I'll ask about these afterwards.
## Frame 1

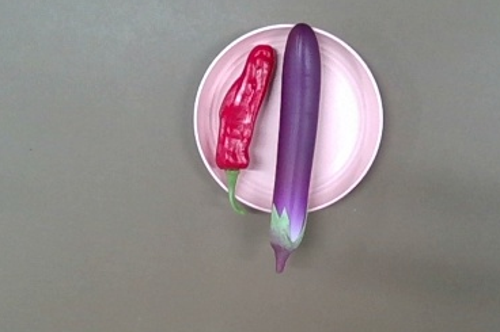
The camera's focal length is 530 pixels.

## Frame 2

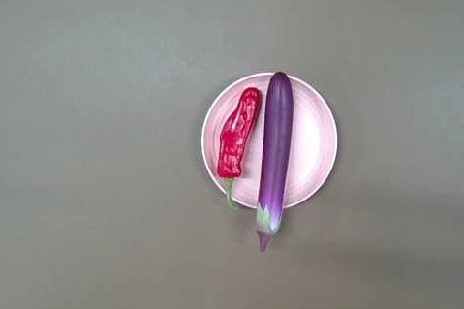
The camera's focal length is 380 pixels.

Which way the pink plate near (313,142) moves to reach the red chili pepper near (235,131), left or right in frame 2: left.
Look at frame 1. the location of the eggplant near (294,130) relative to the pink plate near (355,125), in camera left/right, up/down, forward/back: 0.07 m left, 0.01 m down and 0.03 m back
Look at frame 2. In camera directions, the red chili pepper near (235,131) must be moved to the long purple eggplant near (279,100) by 0.06 m right, 0.04 m up and 0.03 m back.
